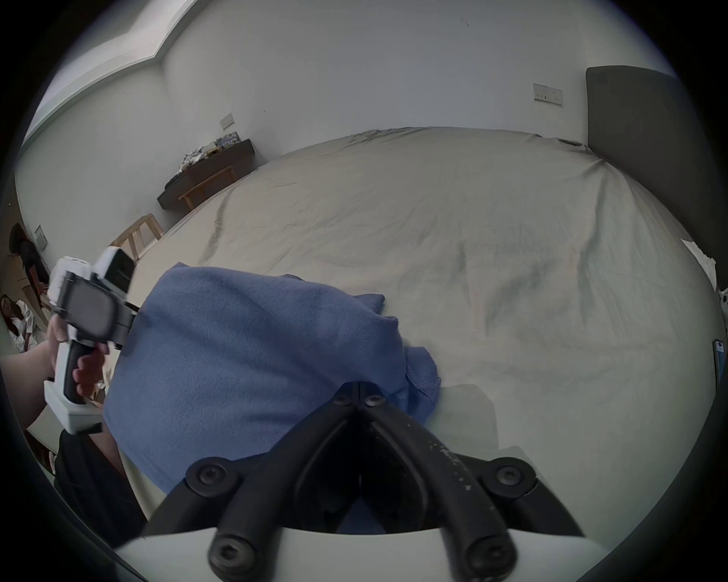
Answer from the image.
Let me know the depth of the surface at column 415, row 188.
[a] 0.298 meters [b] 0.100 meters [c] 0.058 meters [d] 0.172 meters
a

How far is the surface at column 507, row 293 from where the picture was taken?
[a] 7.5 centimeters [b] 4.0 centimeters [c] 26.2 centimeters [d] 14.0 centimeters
d

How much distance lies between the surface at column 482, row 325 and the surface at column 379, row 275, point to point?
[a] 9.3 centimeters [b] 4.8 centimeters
a

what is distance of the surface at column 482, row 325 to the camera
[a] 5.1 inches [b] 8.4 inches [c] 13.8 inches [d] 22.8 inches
a

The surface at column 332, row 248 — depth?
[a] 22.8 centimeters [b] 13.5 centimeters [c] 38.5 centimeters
a

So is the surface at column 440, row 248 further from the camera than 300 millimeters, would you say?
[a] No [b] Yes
a

